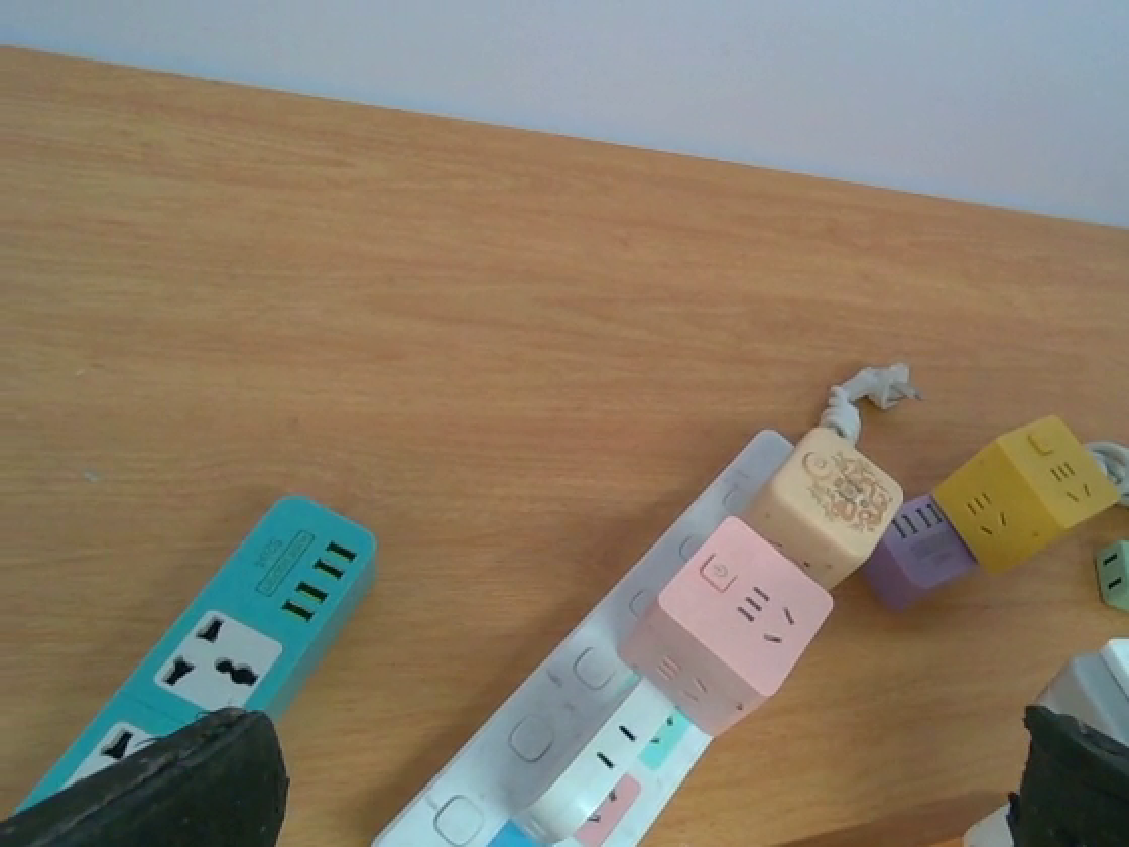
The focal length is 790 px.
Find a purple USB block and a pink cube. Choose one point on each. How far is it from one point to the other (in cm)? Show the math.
Purple USB block: at (920, 555), depth: about 43.7 cm
Pink cube: at (732, 624), depth: about 31.1 cm
Difference across the image: about 12.0 cm
Depth difference = 43.7 - 31.1 = 12.6 cm
Straight-line distance = sqrt(difference across the image^2 + depth difference^2) = sqrt(12.0^2 + 12.6^2) = 17.4 cm
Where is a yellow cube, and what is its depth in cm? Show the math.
Location: (1033, 485)
Edges: (959, 531), (1086, 452)
Size in pixels = sqrt((1086 - 959)^2 + (531 - 452)^2) = 150 px
Actual size: about 7.9 cm
Distance from the camera = focal length * actual size / size in pixels = 790 * 7.9 / 150 = 41.6 cm
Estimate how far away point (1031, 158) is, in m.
0.700
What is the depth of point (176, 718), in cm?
28.7
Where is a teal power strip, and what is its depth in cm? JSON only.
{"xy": [244, 646], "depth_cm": 30.8}
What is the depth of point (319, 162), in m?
0.501
